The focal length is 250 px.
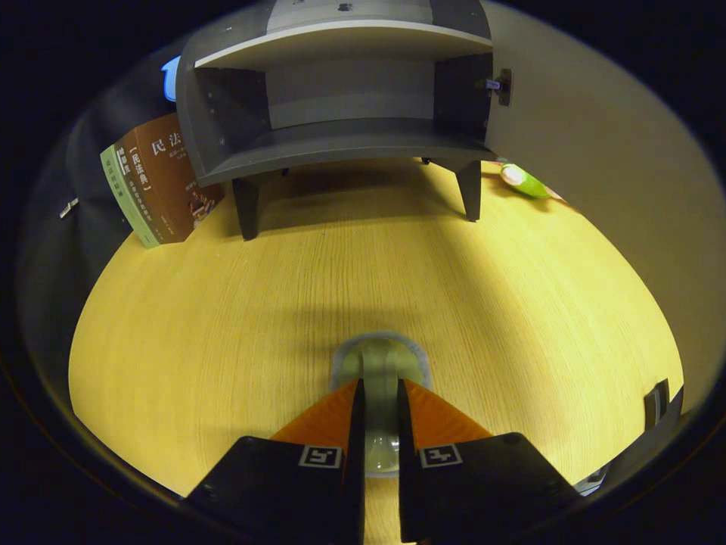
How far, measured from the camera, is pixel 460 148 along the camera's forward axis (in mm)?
263

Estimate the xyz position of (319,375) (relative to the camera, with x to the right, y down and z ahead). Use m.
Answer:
(-0.040, 0.104, 0.200)

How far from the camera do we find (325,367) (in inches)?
8.10

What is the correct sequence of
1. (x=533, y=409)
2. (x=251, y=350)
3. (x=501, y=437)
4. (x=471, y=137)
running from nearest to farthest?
(x=501, y=437), (x=533, y=409), (x=251, y=350), (x=471, y=137)

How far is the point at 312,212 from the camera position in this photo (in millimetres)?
392

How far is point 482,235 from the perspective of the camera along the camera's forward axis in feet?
1.076

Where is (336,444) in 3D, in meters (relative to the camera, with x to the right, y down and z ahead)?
(-0.012, 0.077, 0.074)

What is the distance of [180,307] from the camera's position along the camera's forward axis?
0.269 m

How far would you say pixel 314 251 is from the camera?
32.2 centimetres

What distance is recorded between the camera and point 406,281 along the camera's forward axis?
27.6cm

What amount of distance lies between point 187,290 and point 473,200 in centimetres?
44.8

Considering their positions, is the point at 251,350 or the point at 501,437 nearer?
the point at 501,437

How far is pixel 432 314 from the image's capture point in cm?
24.1

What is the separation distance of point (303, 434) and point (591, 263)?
1.466 ft

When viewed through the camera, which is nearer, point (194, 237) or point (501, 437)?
point (501, 437)

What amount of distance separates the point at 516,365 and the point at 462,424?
0.147 metres

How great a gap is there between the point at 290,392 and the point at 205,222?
42.2 centimetres

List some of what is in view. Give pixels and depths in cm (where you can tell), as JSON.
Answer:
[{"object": "green packet", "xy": [526, 182]}, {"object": "door", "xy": [611, 174]}, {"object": "pale green cup", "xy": [381, 363]}, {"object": "wooden tabletop", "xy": [233, 318], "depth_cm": 25.3}]
